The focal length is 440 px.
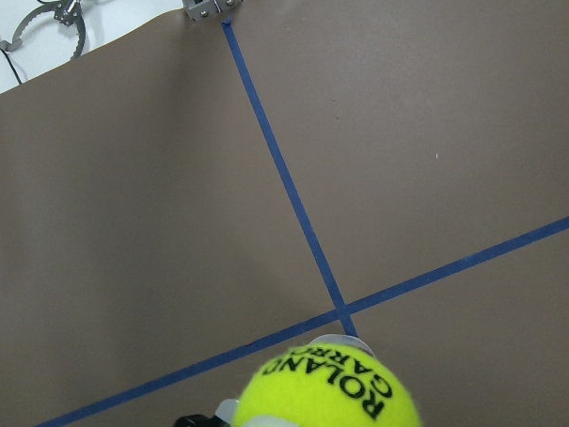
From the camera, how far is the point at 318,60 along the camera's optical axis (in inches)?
18.91

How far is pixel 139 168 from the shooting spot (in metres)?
0.491

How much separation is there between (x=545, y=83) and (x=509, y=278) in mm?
199

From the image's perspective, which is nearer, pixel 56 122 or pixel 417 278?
pixel 417 278

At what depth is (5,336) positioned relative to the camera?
1.555 ft

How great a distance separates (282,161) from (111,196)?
0.647 ft

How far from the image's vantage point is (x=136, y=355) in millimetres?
442

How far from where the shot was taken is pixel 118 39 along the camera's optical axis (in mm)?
537

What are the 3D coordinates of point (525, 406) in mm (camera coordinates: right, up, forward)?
(204, -164, 367)

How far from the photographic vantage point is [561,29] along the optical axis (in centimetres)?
43.7

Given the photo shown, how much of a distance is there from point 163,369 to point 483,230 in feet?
1.108

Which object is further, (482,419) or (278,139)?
(278,139)

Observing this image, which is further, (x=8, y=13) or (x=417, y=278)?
(x=8, y=13)

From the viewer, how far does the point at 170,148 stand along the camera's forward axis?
489mm

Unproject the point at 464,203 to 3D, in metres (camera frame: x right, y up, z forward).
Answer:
(0.172, 0.009, 0.416)

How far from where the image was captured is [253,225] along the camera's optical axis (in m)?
0.450

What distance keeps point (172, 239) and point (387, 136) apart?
0.249 m

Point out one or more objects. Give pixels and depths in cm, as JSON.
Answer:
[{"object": "ball", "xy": [330, 402], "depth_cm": 13.6}]
